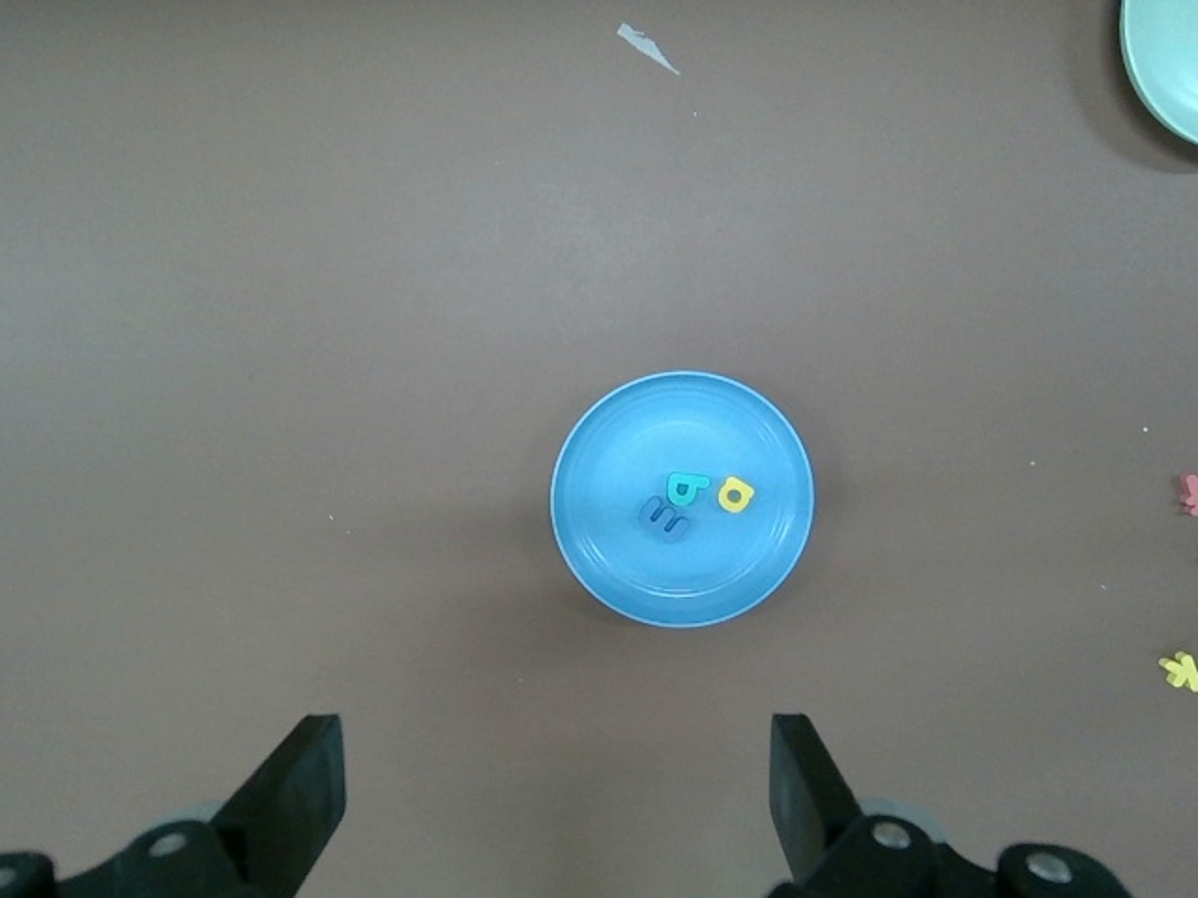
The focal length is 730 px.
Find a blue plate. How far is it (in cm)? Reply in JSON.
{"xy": [684, 491], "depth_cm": 56.3}
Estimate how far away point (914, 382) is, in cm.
55.5
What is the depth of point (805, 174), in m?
0.534
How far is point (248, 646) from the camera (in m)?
0.598
